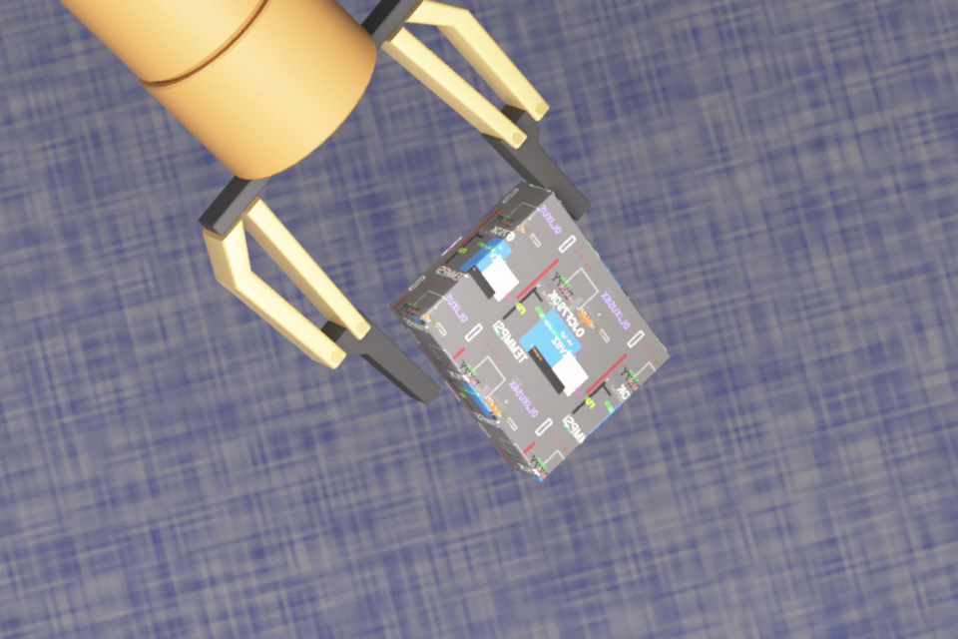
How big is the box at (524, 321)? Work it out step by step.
True size ≈ 9.4 cm
Opposite edges: (461, 236), (601, 422)
Apparent size = √((601 - 461)² + (422 - 236)²) = 233 px
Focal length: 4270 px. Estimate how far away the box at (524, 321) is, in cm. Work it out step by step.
Depth = focal length × true size / apparent size = 4270 × 9.4 / 233 = 172.3 cm
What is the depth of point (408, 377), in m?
1.66
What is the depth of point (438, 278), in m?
1.67
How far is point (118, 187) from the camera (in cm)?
200.6
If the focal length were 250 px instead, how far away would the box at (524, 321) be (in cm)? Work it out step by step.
Depth = focal length × true size / apparent size = 250 × 9.4 / 233 = 10.1 cm
